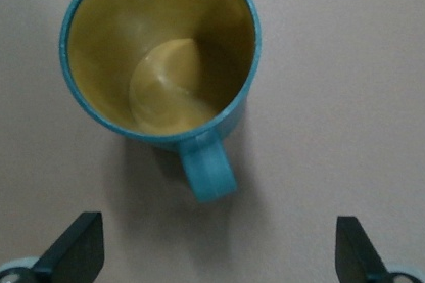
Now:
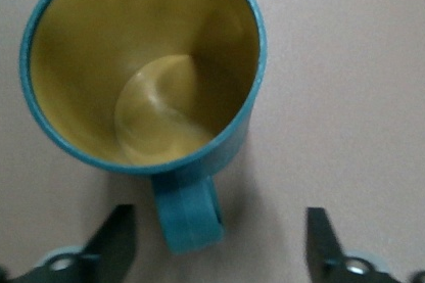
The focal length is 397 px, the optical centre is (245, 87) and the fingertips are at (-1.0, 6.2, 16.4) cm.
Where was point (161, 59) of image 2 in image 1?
[169, 42]
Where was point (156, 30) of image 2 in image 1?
[165, 17]
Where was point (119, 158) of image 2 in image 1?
[135, 128]
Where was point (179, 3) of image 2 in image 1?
out of view
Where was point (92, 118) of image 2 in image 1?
[111, 93]
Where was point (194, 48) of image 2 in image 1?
[197, 33]
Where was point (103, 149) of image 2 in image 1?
[122, 120]
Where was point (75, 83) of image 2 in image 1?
[99, 63]
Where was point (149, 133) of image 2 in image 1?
[160, 108]
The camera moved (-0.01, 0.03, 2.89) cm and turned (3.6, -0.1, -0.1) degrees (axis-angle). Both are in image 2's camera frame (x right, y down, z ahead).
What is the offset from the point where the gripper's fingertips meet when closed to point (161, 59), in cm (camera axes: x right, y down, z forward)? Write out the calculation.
Match in image 1: (169, 42)
Lens distortion: small
Corrected for the turn = (169, 42) rotated by (-3.6, 0.1, 0.1) degrees = (170, 67)
Disparity in x = 170 - 161 = 9 px, too small to triangulate
Estimated depth ≈ 22.2 cm
Right of the camera = (x - centre x) * depth / focal length = (161 - 245) * 22.2 / 397 = -4.7 cm
Down from the camera = (y - centre y) * depth / focal length = (59 - 87) * 22.2 / 397 = -1.6 cm
Offset = (right, down, depth) - fingertips = (-4.7, -1.6, 22.2) - (-1.0, 6.2, 16.4) = (-3.7, -7.8, 5.8) cm
Would the fingertips close on that exact spot? no
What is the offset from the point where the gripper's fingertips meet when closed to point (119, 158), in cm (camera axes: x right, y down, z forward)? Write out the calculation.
Match in image 1: (135, 128)
Lens distortion: small
Corrected for the turn = (135, 128) rotated by (-3.6, 0.1, 0.1) degrees = (135, 153)
Disparity in x = 135 - 119 = 16 px
Pixels from centre = 135 - 245 = -110 px
Depth = (focal length * move right - pixels from centre * move ahead) / disparity = (397 * (-0.01) - (-110) * 2.89) / 16 = (-3.97 - (-317.9)) / 16 = 313.93 / 16 = 19.6 cm
Right of the camera = (x - centre x) * depth / focal length = (119 - 245) * 19.6 / 397 = -6.2 cm
Down from the camera = (y - centre y) * depth / focal length = (158 - 87) * 19.6 / 397 = 3.5 cm
Offset = (right, down, depth) - fingertips = (-6.2, 3.5, 19.6) - (-1.0, 6.2, 16.4) = (-5.2, -2.7, 3.2) cm
Would the fingertips close on that exact spot? no
